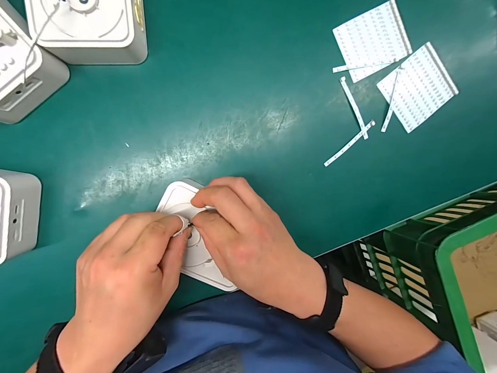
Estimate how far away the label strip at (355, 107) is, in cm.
30.1
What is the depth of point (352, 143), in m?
0.304
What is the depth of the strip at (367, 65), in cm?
29.6
